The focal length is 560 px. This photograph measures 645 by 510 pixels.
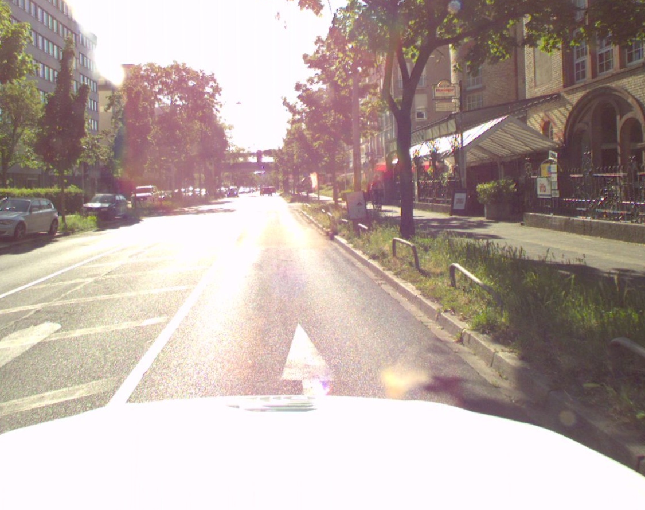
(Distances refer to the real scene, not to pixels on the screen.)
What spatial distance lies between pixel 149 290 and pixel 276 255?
16.3 ft

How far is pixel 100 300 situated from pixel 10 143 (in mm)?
39073

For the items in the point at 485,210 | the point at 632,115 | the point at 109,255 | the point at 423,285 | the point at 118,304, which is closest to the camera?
the point at 118,304

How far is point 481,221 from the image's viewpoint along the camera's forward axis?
1780cm

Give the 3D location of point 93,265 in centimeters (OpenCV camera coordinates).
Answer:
(-474, 22, 1109)

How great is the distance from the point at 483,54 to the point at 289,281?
7535 mm

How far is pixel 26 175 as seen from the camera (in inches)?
2598

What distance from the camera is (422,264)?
9.35 metres

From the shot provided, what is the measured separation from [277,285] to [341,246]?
626cm

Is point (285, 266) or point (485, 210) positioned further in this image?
point (485, 210)

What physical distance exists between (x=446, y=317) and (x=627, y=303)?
1683 mm

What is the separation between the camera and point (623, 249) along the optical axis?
1029 centimetres

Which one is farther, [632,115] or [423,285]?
[632,115]

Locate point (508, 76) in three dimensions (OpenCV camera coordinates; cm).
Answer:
(949, -921, 2911)

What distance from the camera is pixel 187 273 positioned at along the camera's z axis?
10.0 m

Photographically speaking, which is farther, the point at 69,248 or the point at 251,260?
the point at 69,248

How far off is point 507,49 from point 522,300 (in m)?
9.76

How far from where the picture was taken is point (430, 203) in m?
24.5

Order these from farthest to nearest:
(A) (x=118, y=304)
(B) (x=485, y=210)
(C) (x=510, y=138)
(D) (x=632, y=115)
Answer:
(C) (x=510, y=138), (B) (x=485, y=210), (D) (x=632, y=115), (A) (x=118, y=304)

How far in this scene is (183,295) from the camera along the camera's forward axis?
7.97 meters

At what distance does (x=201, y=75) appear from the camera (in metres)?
50.7

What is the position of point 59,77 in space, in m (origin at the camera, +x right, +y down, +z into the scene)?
(-11.49, -7.55, 22.33)

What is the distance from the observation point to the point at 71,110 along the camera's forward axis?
22.7m
